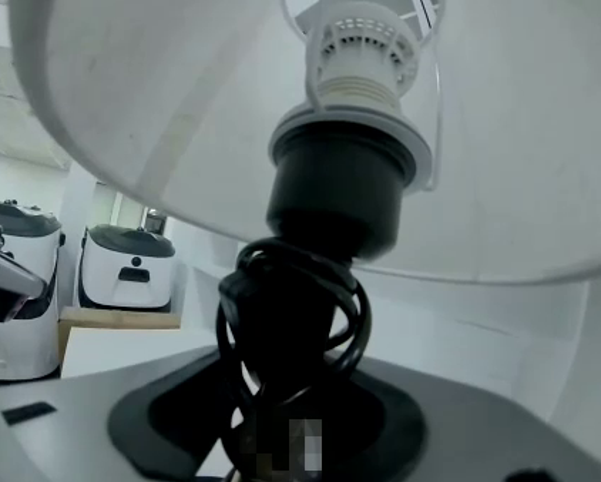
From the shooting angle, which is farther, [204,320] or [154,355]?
[204,320]

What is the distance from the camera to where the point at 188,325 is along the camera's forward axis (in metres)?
0.655

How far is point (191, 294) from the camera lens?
26.09 inches

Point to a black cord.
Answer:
(361, 321)

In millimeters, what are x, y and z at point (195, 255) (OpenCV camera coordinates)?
(-349, 50, 669)

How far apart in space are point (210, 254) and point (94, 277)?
711mm

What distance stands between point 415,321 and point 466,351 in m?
0.129

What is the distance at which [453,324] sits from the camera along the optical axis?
15.46 inches

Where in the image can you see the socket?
[355, 52]

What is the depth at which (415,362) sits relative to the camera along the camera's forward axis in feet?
1.392

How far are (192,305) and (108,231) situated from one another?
2.348 feet

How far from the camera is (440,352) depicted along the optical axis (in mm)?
395

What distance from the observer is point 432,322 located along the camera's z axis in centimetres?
42.2

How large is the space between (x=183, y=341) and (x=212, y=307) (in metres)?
0.170

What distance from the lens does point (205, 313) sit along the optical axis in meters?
0.696

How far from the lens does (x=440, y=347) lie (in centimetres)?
39.8

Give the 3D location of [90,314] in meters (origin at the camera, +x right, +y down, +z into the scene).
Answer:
(-0.870, 0.309, 0.636)

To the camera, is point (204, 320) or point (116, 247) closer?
point (204, 320)

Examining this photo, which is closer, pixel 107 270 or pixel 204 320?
pixel 204 320
